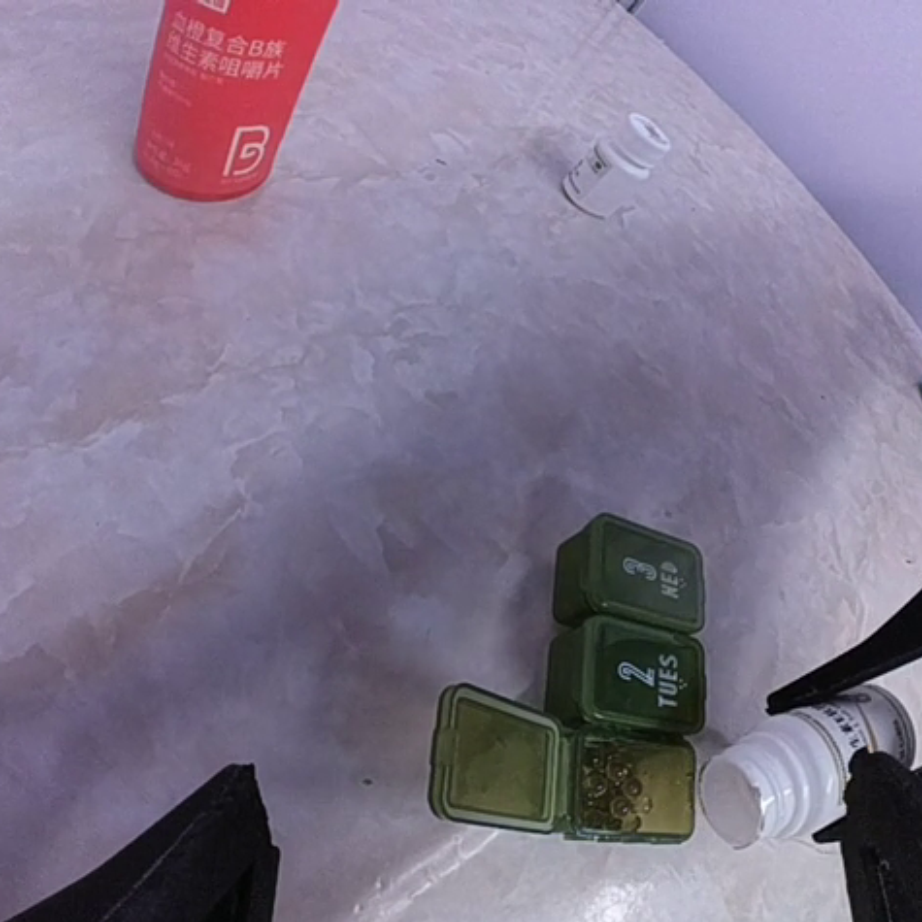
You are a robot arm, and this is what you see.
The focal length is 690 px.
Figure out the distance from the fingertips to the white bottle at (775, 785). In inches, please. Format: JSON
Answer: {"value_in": 2.9}
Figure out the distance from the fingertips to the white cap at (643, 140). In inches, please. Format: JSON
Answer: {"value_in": 11.0}
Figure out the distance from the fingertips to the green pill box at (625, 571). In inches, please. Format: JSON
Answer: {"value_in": 3.7}
